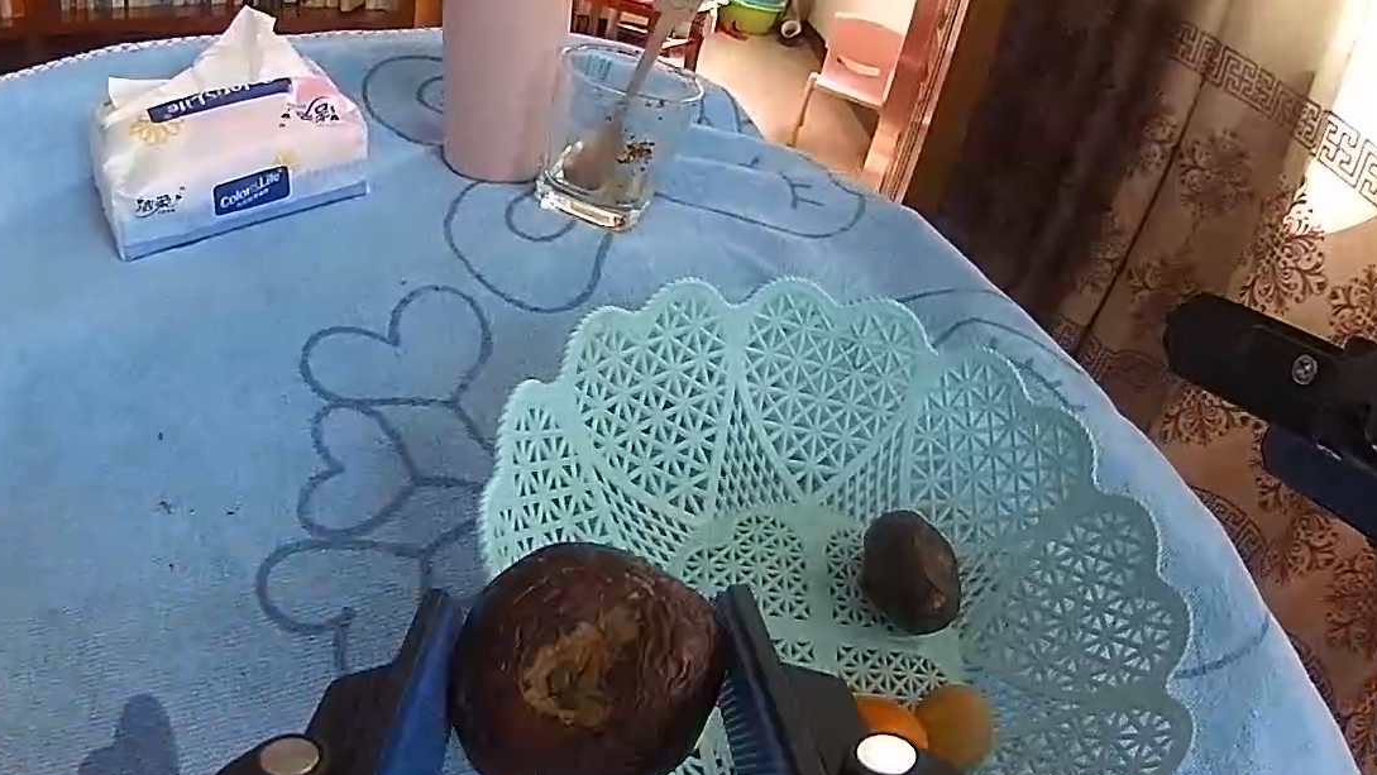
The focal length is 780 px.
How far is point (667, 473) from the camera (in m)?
0.250
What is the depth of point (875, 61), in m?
2.626
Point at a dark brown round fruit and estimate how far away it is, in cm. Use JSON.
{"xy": [583, 656], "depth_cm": 10.4}
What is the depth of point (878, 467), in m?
0.268
